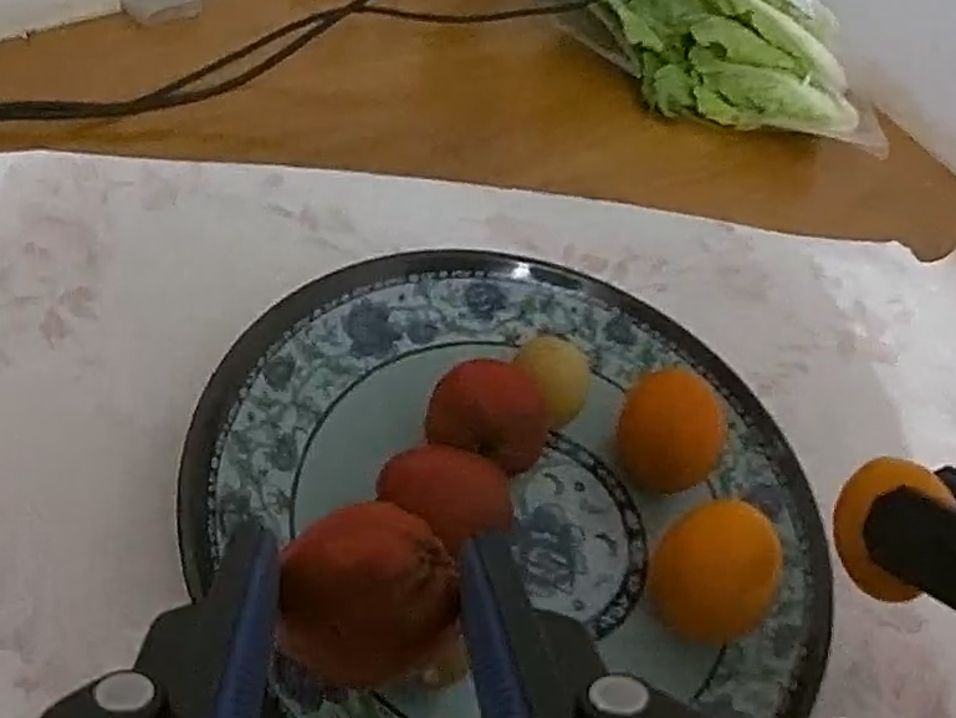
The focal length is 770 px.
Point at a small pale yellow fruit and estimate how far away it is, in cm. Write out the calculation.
Position in the image: (553, 370)
Opposite edges: (536, 335), (580, 410)
Apparent span = √((580 - 536)² + (410 - 335)²) = 87 px
Actual span ≈ 2.4 cm
Distance from the camera = focal length × actual span / apparent span = 770 × 2.4 / 87 = 21.2 cm
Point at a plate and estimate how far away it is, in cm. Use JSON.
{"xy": [257, 373], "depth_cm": 19.4}
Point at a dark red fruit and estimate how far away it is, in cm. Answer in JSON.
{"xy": [366, 592], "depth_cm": 11.0}
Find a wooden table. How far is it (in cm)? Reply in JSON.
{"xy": [393, 100], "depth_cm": 33.8}
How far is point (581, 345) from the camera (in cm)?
23.2
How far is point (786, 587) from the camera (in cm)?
18.0
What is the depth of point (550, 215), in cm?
29.2
